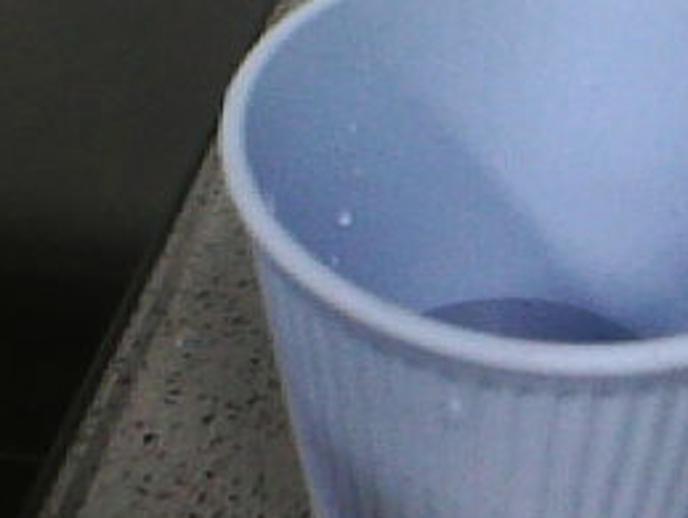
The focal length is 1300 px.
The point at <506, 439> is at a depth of 0.145 meters.
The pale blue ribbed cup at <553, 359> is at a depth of 0.134 meters.
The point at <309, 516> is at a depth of 0.249 meters.
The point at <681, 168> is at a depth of 0.198 meters.
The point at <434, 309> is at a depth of 0.222 meters.
